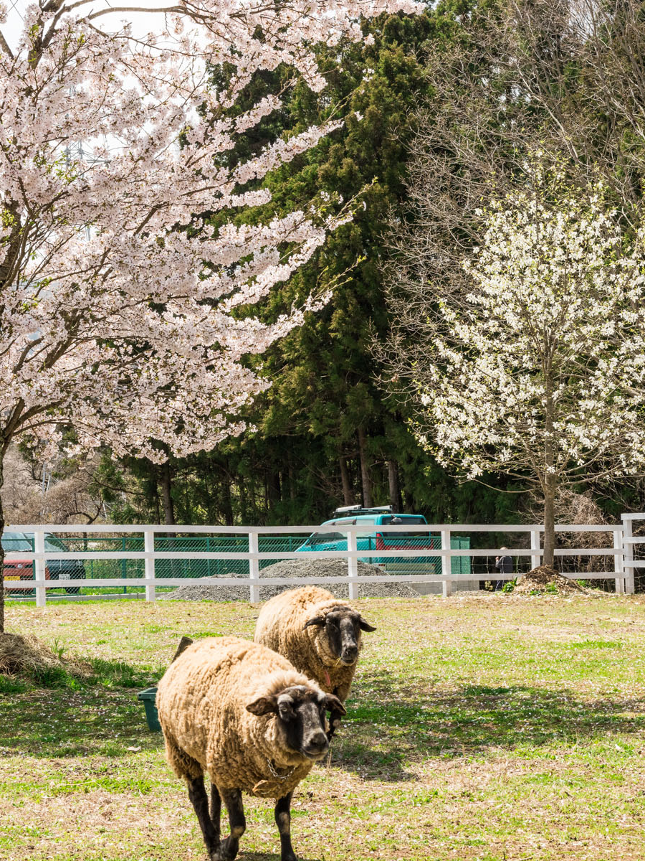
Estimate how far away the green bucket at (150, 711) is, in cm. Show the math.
Edge pixels: (148, 688), (152, 731)
True size ≈ 30.5 cm
Apparent size = √((152 − 148)² + (731 − 688)²) = 43 px
Focal length ≈ 1080 px
Distance = focal length × true size / apparent size = 1080 × 30.5 / 43 = 766.0 cm
